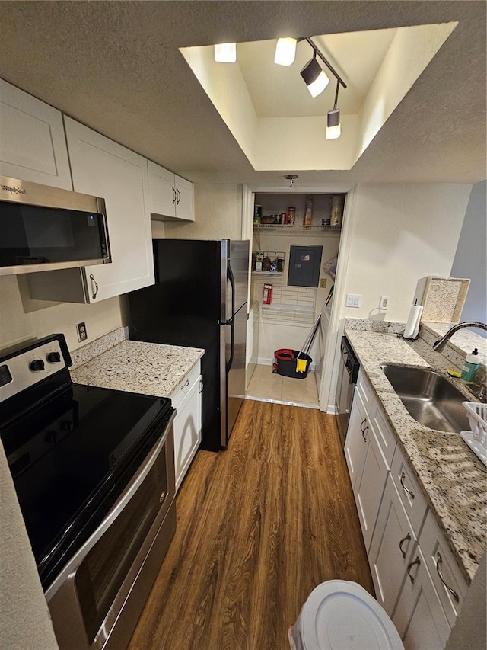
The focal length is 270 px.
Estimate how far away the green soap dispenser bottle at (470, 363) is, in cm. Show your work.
Edges: (476, 348), (466, 382)
Actual size ≈ 19.9 cm
Size in the image = √((476 − 466)² + (382 − 348)²) = 35 px
Depth = focal length × actual size ÷ size in the image = 270 × 19.9 ÷ 35 = 153.5 cm
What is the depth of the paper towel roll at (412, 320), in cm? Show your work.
Edges: (419, 305), (408, 339)
Actual size ≈ 29.2 cm
Size in the image = √((419 − 408)² + (339 − 305)²) = 36 px
Depth = focal length × actual size ÷ size in the image = 270 × 29.2 ÷ 36 = 219.0 cm
